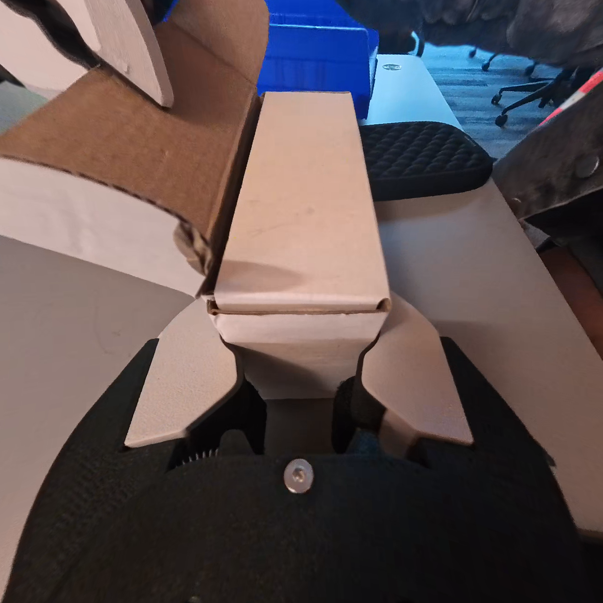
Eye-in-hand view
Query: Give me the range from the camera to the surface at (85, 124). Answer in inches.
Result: The distance from the camera to the surface at (85, 124) is 2.6 in.
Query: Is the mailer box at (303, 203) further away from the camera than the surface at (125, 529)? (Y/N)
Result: Y.
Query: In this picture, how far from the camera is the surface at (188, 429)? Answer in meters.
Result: Looking through the camera, the surface at (188, 429) is about 0.061 m away.
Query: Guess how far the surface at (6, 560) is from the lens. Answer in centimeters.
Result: In this image, the depth of the surface at (6, 560) is roughly 11.8 cm.
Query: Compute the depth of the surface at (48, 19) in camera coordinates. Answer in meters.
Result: Seen from the camera, the surface at (48, 19) lies at a depth of 0.087 m.
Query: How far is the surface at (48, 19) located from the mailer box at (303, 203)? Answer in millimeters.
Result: distance from the surface at (48, 19) to the mailer box at (303, 203) is roughly 107 mm
